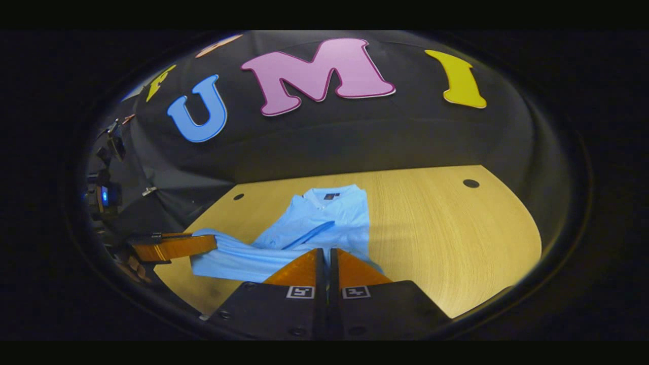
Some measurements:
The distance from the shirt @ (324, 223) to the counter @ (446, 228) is 0.300 meters.
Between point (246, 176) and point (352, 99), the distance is 0.583 meters.
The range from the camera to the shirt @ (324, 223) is 0.359 meters.
